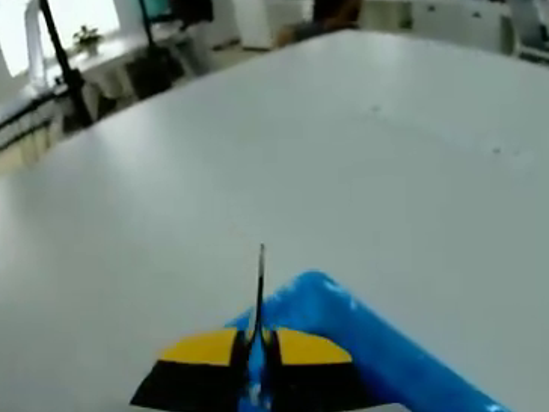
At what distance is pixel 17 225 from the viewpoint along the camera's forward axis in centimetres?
35.8

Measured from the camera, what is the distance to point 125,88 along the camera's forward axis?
7.891ft

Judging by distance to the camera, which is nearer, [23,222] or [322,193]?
[322,193]

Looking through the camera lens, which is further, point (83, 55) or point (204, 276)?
point (83, 55)

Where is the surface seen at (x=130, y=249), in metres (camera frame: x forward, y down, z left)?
(0.298, 0.047, 0.144)

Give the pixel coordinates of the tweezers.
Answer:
[260, 299]

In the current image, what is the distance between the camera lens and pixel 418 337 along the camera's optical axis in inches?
7.51

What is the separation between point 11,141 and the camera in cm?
290.5

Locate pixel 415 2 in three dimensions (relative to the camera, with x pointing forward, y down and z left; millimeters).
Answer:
(1940, -1544, -1143)

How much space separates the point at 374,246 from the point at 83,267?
28.3 cm

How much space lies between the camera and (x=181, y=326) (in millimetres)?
226

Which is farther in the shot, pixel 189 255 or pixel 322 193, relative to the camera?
pixel 322 193

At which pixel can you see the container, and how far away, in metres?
(414,393), 0.145 metres

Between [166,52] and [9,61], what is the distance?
257.6 centimetres

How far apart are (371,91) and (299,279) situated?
44.3 centimetres

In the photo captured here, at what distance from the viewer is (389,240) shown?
0.263 metres

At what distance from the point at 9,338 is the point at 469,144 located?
568 mm

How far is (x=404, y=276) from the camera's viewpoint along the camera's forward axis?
0.232m

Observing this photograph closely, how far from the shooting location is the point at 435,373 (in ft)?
0.417
